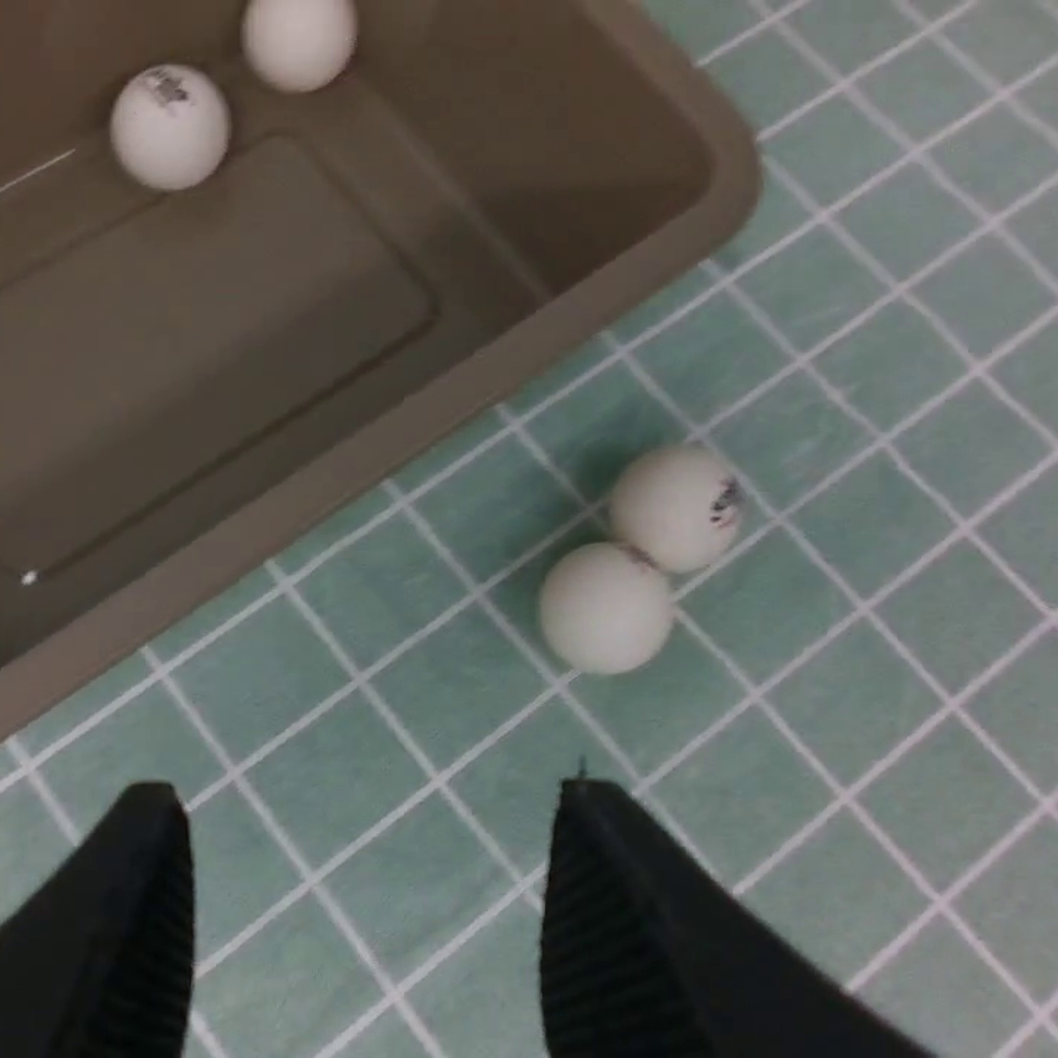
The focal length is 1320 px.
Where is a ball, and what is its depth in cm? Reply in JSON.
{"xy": [604, 607], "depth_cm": 37.9}
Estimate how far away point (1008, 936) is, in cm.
38.5
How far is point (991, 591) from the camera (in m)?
0.427
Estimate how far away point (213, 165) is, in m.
0.452
